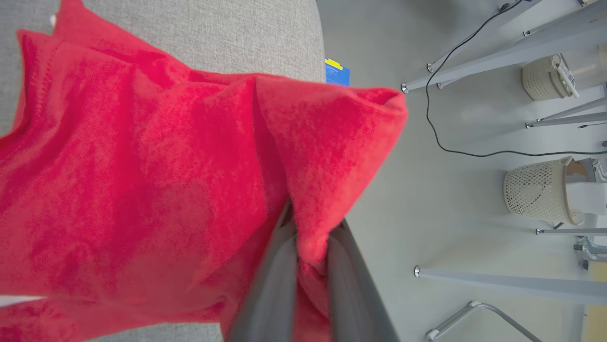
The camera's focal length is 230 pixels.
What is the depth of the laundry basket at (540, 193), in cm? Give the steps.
Physical size ≈ 27.2 cm
Endpoints: (535, 163), (546, 220)
Size in pixels = √((546 - 535)² + (220 - 163)²) = 58 px
Depth = focal length × physical size / size in pixels = 230 × 27.2 / 58 = 107.9 cm
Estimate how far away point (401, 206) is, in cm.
88.7
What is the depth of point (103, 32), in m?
0.117
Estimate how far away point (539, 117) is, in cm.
145.9
